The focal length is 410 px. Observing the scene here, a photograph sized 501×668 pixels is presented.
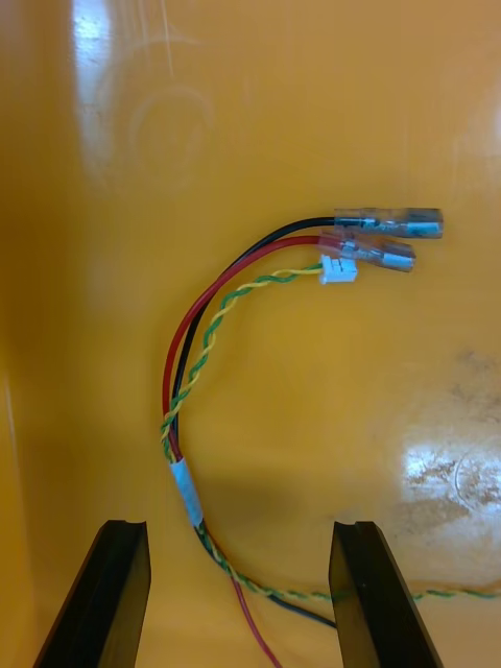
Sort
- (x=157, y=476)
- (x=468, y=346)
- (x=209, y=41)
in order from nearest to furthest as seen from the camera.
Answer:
(x=209, y=41) → (x=468, y=346) → (x=157, y=476)

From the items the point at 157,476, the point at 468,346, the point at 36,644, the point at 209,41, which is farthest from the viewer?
the point at 36,644

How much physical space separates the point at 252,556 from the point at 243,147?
0.12 m

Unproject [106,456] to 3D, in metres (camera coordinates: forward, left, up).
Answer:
(0.127, 0.042, -0.038)

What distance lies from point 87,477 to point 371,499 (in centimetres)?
8.9

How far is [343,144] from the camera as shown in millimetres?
90

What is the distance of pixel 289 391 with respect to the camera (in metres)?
0.11

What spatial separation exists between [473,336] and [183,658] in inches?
6.36

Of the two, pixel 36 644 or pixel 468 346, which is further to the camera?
pixel 36 644

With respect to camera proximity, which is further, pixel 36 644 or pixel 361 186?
pixel 36 644

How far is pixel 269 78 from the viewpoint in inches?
3.41

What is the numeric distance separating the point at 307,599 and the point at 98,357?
11.1 cm

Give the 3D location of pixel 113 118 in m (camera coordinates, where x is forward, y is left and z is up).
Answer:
(0.092, 0.029, 0.048)

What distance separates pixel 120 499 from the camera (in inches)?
5.22

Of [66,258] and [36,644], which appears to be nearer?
[66,258]

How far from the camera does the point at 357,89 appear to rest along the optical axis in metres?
0.09

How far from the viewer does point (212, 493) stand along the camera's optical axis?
0.13 meters

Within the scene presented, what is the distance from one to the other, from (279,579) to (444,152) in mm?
138

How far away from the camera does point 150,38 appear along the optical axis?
8.5 cm

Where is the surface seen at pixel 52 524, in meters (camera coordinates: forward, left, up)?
(0.139, 0.064, -0.065)

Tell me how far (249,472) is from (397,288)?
68mm

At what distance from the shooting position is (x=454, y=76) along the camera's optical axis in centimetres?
8.4

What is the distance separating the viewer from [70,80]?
3.52 inches
